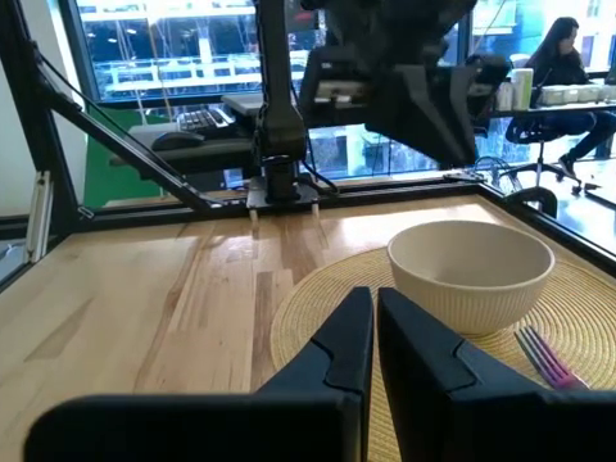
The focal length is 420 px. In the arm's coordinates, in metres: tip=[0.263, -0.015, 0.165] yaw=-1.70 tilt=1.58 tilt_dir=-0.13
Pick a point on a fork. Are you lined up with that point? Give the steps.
Fork: pixel (549, 366)
Where the gripper would land if lowered vertically: below the image
Error right in the image: about 0.146 m
Error up in the image: about 0.176 m
Image right, in the arm's axes = (cos(yaw), sin(yaw)) = (cos(-1.70), sin(-1.70)) = (-0.129, -0.992)
Image up, in the arm's axes = (-sin(yaw), cos(yaw)) = (0.992, -0.129)
Move = error right * image right + error up * image up = 0.146 * (-0.129, -0.992) + 0.176 * (0.992, -0.129) = (0.156, -0.168) m
Goal = tip + move = (0.263, -0.015) + (0.156, -0.168) = (0.419, -0.183) m
Distance to move = sqrt(0.156^2 + (-0.168)^2) = 0.229 m
Lined up (within 0.02 m)? 0.229 >= 0.02, so no
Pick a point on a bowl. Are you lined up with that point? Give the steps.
Bowl: pixel (472, 267)
Where the gripper would land if lowered vertically: below the image
Error right in the image: about 0.117 m
Error up in the image: about 0.289 m
Image right, in the arm's axes = (cos(yaw), sin(yaw)) = (cos(-1.70), sin(-1.70)) = (-0.129, -0.992)
Image up, in the arm's axes = (-sin(yaw), cos(yaw)) = (0.992, -0.129)
Move = error right * image right + error up * image up = 0.117 * (-0.129, -0.992) + 0.289 * (0.992, -0.129) = (0.272, -0.153) m
Goal = tip + move = (0.263, -0.015) + (0.272, -0.153) = (0.535, -0.168) m
Distance to move = sqrt(0.272^2 + (-0.153)^2) = 0.312 m
Lined up (within 0.02 m)? 0.312 >= 0.02, so no
